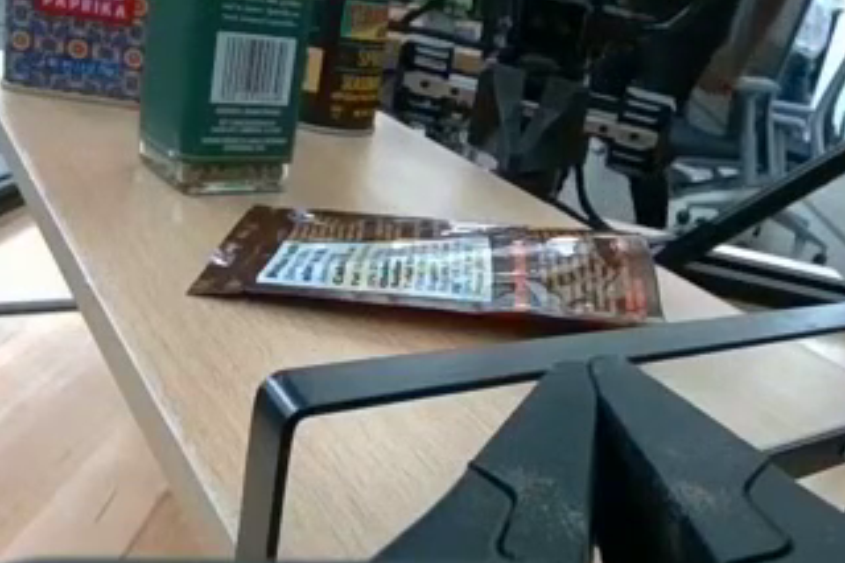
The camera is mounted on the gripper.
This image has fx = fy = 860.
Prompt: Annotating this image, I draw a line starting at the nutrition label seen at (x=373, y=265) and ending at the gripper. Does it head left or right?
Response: right

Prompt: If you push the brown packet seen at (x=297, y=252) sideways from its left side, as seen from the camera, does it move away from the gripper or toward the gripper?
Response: toward the gripper

